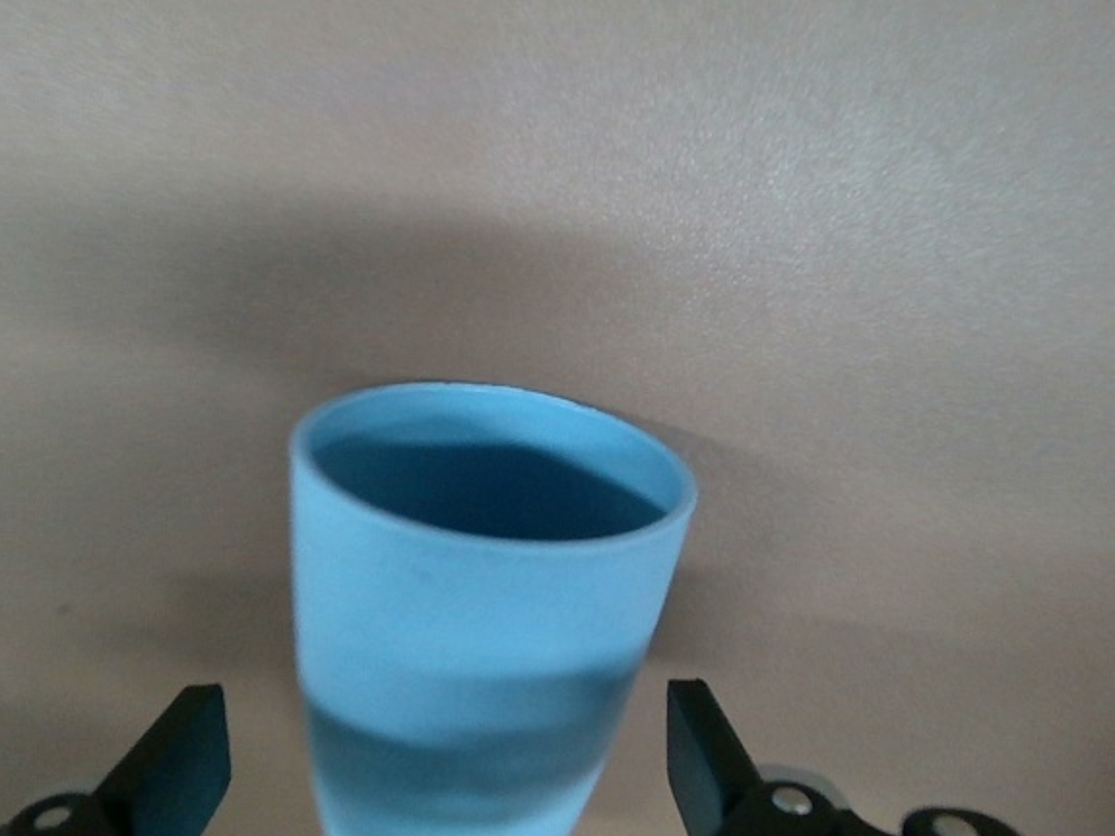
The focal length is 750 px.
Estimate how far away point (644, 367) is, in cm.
16.6
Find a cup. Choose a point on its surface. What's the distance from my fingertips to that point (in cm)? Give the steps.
Where the fingertips would meet: at (449, 707), depth ≈ 16.4 cm
Cup: at (501, 703), depth ≈ 12.8 cm
Forward = object depth - fingertip depth = 12.8 - 16.4 = -3.6 cm
Right of the fingertips ≈ 1.1 cm
Down from the fingertips ≈ -1.4 cm
Distance = sqrt(forward^2 + right^2 + down^2) = sqrt((-3.6)^2 + 1.1^2 + (-1.4)^2) = 4.0 cm
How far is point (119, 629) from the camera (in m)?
0.20
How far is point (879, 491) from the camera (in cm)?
16.9
